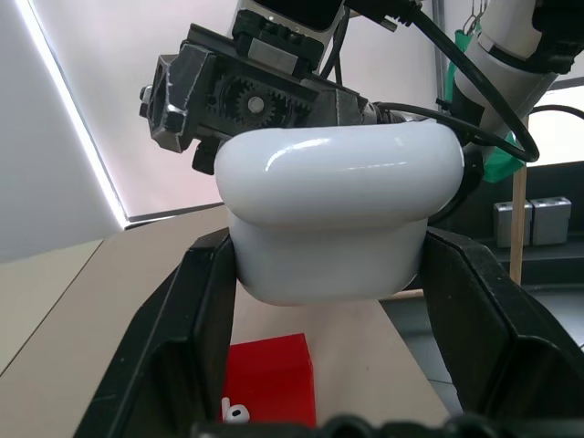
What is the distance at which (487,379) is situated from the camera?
0.07 metres

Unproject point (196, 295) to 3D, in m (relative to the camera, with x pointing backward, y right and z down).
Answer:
(-0.068, -0.018, 0.014)

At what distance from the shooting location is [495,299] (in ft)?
0.21

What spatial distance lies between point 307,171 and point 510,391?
0.178 ft

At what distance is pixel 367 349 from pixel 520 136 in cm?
19.3

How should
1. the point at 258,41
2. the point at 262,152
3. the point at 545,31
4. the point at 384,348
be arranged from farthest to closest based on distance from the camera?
the point at 384,348
the point at 545,31
the point at 258,41
the point at 262,152

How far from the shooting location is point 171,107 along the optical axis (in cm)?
11.7

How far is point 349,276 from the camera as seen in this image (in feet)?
0.30

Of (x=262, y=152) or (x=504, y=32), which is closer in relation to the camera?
(x=262, y=152)

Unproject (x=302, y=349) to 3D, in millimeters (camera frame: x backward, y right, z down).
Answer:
(-278, 8, 98)

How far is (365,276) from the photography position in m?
0.09

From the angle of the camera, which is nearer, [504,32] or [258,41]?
[258,41]

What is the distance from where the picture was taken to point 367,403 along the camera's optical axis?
24.4 cm

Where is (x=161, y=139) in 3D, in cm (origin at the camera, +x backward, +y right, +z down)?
(-12.9, -4.7, -3.0)

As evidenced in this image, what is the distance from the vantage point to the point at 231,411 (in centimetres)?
24.6

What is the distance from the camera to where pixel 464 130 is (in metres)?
0.28

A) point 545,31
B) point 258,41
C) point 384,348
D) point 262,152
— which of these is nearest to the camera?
point 262,152

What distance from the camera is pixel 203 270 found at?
2.93 inches

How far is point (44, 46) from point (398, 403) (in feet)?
5.04

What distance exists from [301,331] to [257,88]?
0.24 meters

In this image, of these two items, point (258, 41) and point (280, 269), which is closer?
point (280, 269)

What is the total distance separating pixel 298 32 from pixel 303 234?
96mm

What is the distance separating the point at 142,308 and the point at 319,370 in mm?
240
